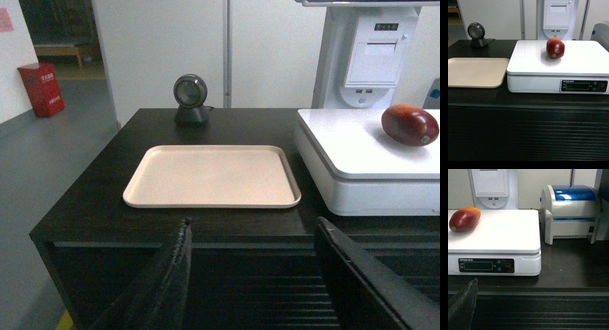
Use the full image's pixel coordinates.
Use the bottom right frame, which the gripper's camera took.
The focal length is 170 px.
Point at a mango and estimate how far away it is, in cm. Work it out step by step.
Location: (464, 219)
Edges: (450, 219), (479, 219)
Apparent size = 479 - 450 = 29 px
Actual size ~ 7.4 cm
Depth = focal length * actual size / apparent size = 170 * 7.4 / 29 = 43.4 cm
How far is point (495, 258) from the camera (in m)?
0.383
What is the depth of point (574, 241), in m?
0.591
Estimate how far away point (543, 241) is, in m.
0.591
